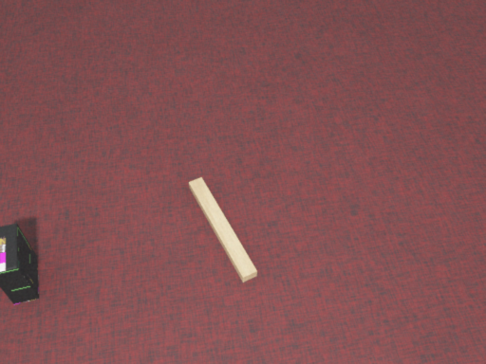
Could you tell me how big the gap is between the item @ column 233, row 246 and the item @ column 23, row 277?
15.9 centimetres
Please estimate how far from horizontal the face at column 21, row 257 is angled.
89°
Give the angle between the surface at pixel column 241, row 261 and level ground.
1°
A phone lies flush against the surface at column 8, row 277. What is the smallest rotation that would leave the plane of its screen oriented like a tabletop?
90°
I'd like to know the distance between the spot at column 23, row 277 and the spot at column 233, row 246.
18.1 centimetres
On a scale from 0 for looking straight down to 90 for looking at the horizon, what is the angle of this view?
38°
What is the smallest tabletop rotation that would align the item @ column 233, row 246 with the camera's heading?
28°
